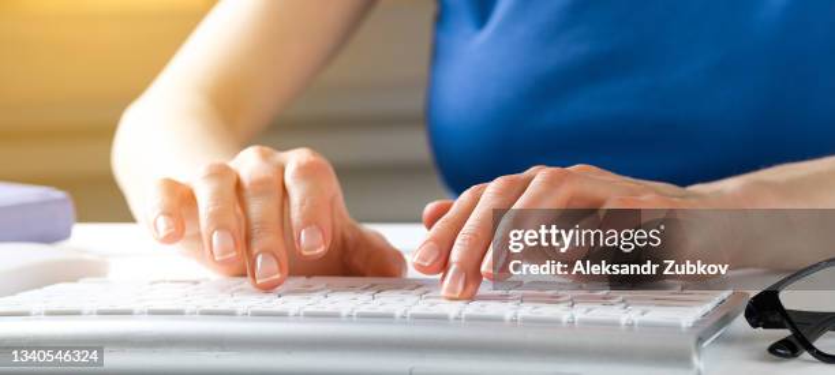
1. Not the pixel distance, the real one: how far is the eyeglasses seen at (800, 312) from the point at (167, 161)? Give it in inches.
~18.8 in
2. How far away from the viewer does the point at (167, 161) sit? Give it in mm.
~1143 mm
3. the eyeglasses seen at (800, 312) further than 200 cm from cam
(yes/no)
no
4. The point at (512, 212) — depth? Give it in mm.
~894 mm
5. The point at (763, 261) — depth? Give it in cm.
~101.4 cm
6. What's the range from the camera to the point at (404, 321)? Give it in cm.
~76.1 cm
